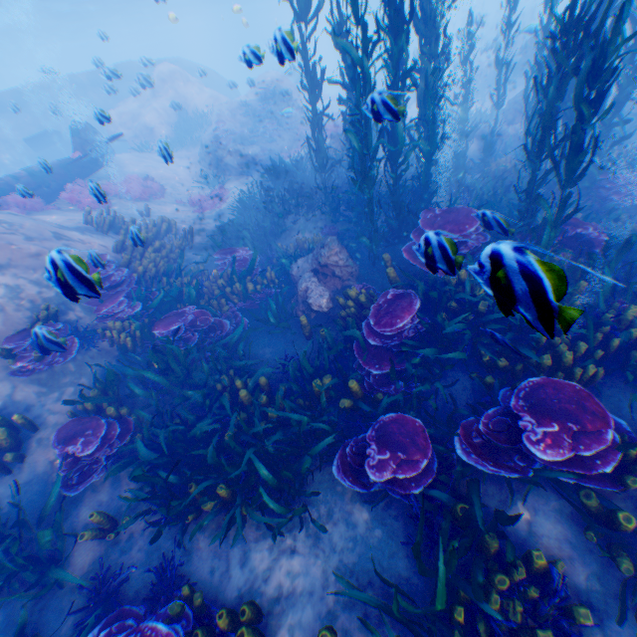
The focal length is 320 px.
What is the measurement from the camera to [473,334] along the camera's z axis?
5383mm

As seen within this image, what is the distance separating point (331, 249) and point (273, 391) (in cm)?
354

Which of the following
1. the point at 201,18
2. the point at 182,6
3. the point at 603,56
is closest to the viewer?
the point at 603,56

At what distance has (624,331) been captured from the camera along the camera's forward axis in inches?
175

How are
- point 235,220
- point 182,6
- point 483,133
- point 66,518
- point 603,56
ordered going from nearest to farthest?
point 603,56, point 66,518, point 235,220, point 483,133, point 182,6

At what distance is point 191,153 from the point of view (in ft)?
69.3

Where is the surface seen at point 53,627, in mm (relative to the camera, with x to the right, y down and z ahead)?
(-3377, 3934, 4055)

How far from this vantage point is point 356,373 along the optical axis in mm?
5426

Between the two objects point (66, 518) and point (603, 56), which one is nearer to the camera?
point (603, 56)

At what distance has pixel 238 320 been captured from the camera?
320 inches

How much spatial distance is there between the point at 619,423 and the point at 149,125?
2691 cm

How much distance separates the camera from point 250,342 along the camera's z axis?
6.80 metres

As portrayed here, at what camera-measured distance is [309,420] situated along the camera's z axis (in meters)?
5.12

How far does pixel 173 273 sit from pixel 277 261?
3035mm

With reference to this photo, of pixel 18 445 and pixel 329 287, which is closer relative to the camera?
pixel 18 445

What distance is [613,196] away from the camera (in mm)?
8539

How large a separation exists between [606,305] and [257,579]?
6.98 m

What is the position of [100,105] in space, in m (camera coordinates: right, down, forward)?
(-17.44, -17.04, 25.42)

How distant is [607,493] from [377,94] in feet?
18.2

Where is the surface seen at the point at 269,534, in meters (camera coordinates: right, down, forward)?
(-0.68, 3.01, 4.43)

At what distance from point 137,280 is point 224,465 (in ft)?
18.2

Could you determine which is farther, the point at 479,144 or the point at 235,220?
the point at 479,144

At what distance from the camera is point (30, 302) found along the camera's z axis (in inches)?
261
